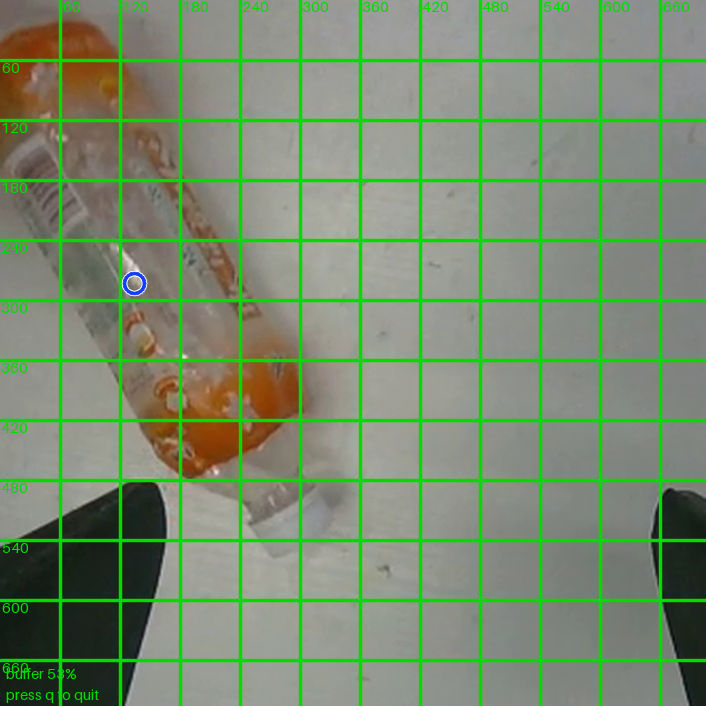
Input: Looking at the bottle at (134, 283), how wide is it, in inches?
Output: 2.3
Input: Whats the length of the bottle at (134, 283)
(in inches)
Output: 8.3
